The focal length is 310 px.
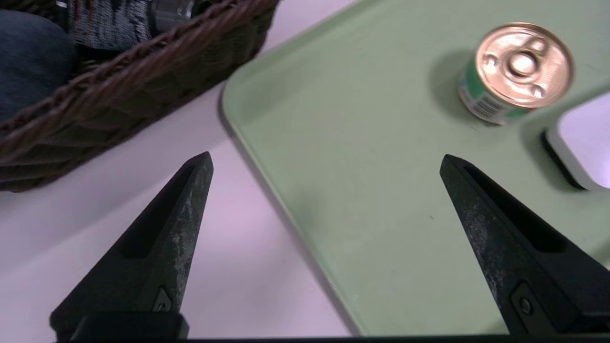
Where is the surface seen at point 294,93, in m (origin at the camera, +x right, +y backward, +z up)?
(-0.008, -0.255, 0.067)

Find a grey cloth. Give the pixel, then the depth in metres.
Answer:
(28, 57), 0.216 metres

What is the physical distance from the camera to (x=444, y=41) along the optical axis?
0.260 metres

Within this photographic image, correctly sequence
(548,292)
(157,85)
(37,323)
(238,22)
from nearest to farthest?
1. (548,292)
2. (238,22)
3. (157,85)
4. (37,323)

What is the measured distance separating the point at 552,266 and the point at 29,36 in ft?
1.032

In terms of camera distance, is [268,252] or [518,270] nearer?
[518,270]

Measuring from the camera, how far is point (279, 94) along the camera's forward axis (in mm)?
255

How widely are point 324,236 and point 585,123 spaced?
7.65 inches

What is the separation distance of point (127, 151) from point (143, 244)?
208 mm

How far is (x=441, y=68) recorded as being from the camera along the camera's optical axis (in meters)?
0.253

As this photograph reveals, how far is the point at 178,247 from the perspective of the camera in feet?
0.280

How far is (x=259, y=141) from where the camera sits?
24.5 cm

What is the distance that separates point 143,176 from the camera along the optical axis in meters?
0.246

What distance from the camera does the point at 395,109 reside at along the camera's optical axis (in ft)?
0.809

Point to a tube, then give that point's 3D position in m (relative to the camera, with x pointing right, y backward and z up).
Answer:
(124,19), at (-0.130, -0.219, 0.111)

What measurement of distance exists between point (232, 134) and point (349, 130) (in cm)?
9.4

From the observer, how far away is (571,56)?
0.210 m

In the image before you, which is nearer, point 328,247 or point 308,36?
point 328,247

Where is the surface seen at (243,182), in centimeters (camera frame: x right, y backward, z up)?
(-4.7, -24.0, -0.7)
